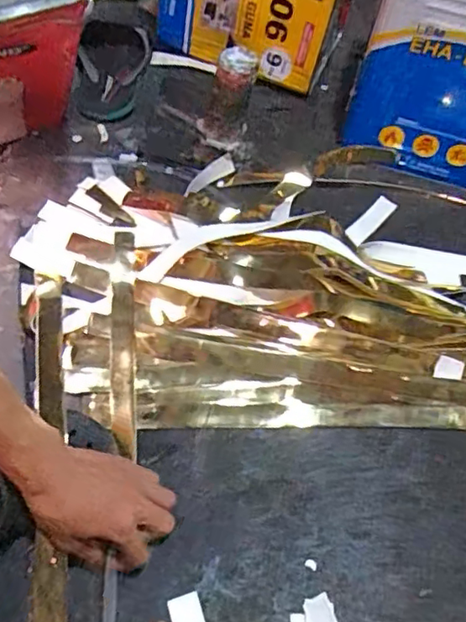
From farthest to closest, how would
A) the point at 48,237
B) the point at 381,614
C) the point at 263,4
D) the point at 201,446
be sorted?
1. the point at 263,4
2. the point at 48,237
3. the point at 201,446
4. the point at 381,614

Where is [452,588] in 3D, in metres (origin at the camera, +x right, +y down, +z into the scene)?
(0.212, 0.267, 0.560)

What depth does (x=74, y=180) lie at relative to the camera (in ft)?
2.435

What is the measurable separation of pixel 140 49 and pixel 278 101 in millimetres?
225

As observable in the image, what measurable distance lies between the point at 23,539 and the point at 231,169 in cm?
49.8

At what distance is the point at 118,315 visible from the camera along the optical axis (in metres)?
0.657

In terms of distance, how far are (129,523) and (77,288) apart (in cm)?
28.7

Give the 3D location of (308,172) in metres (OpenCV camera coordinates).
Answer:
(0.107, -0.197, 0.813)

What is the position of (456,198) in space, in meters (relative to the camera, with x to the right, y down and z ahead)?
(0.320, -0.161, 0.815)

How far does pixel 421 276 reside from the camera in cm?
74.6

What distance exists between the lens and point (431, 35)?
2.192 feet

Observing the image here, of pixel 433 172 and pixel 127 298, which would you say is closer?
pixel 127 298

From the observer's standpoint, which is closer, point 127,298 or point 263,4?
point 127,298

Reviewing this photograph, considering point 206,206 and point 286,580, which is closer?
point 286,580

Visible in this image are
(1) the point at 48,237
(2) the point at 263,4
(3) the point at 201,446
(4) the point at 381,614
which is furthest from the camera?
(2) the point at 263,4

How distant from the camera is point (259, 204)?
2.466 feet

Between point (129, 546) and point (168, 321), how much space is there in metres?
0.243

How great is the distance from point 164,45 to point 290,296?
501 millimetres

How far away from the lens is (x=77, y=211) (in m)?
0.718

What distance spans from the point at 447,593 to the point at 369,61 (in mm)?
637

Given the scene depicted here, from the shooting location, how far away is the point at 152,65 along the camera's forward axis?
2.845ft

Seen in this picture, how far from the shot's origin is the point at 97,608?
53.2 centimetres

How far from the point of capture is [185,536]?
1.852ft
